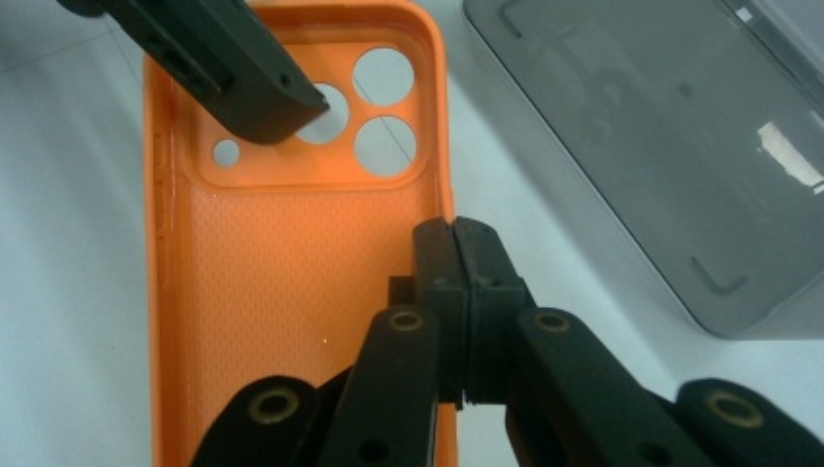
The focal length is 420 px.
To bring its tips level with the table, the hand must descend 7.8cm.
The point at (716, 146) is 0.0cm above the table.
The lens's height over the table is 18.6cm.
